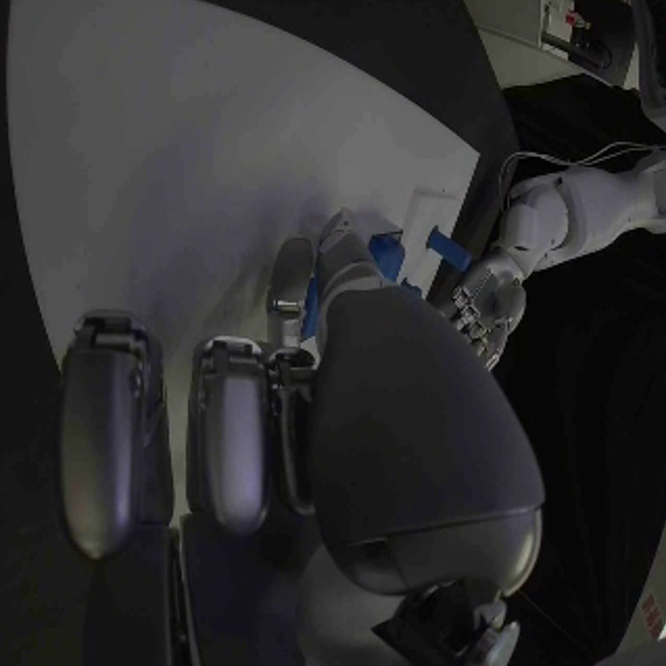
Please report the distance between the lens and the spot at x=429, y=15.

5.4 inches

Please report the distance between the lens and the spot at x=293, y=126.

4.5 inches

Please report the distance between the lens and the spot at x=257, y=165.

4.4 inches

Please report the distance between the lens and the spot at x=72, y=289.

2.9 inches

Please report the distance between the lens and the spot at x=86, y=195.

2.5 inches

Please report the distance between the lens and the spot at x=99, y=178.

2.6 inches

